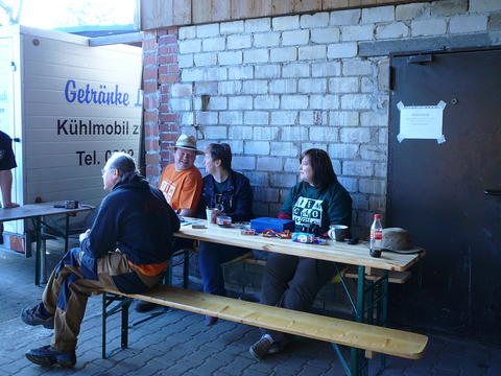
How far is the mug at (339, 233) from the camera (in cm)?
333.9
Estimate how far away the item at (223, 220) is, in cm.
388.7
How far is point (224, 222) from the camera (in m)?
3.86
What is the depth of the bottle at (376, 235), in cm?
292.7
